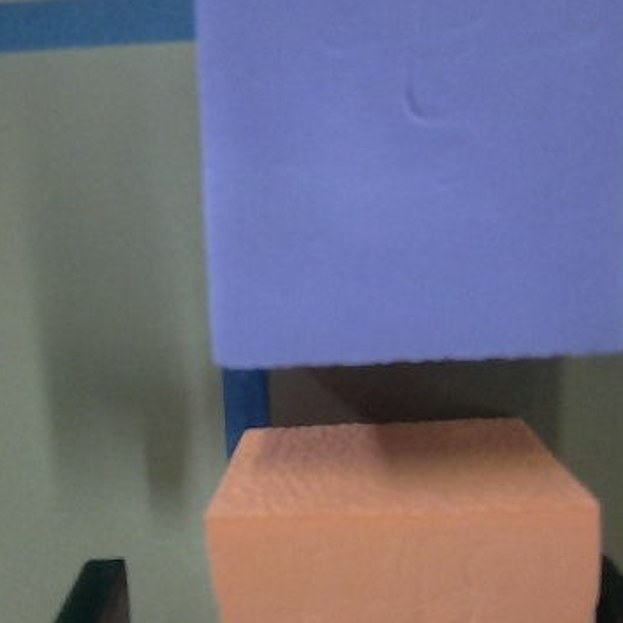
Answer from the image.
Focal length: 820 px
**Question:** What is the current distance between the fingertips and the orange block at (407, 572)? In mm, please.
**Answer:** 35

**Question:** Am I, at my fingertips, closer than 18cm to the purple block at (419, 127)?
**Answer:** yes

